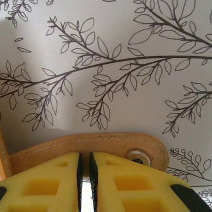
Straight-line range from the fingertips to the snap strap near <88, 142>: 1.0 cm.
